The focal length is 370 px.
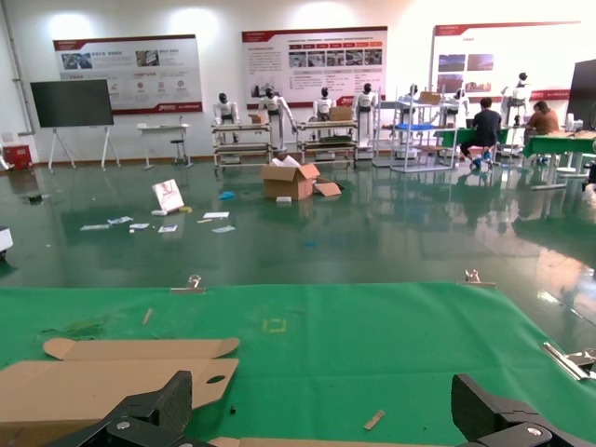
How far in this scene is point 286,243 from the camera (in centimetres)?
340.4

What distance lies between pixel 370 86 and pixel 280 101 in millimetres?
1704

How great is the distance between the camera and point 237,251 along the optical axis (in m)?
3.221

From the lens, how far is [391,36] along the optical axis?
6.532 metres

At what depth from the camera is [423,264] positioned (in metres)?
3.009

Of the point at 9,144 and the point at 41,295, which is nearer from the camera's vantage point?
the point at 41,295

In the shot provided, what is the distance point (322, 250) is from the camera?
3269 millimetres

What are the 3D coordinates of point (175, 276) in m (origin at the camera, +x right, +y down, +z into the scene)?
(-0.935, 0.378, 2.739)

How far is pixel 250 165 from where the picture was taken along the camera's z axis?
6729 millimetres

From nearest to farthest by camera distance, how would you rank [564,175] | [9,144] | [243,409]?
[243,409] < [564,175] < [9,144]

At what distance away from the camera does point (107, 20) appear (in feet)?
20.707

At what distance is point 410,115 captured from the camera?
655.2 centimetres

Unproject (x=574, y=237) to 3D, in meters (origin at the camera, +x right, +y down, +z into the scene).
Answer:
(2.621, 0.115, 3.450)

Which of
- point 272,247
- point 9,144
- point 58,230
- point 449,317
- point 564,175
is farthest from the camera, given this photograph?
point 9,144

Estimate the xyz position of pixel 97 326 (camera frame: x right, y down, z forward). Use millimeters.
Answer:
(-360, 179, 643)

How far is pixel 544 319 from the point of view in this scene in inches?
87.51

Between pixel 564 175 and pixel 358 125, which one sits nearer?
pixel 564 175

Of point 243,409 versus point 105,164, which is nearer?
point 243,409

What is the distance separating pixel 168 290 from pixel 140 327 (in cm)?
13.9

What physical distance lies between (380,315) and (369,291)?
9.0cm

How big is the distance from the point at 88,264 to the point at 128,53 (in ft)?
16.754

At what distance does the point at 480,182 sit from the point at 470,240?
261.6 centimetres

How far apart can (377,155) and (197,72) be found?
12.263 ft
